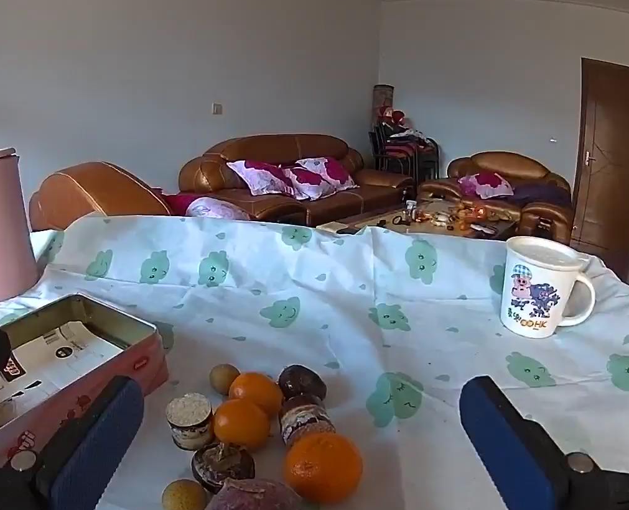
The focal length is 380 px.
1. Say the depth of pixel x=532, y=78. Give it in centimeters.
344.1 cm
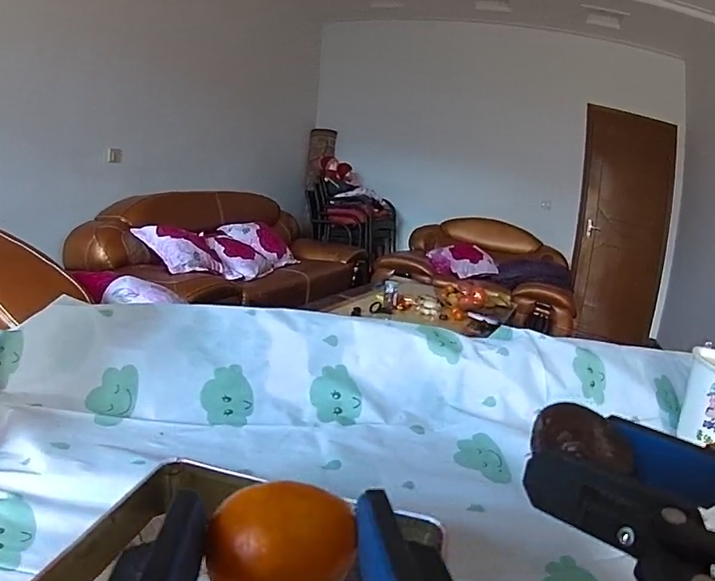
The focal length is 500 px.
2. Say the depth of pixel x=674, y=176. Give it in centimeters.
377.2 cm
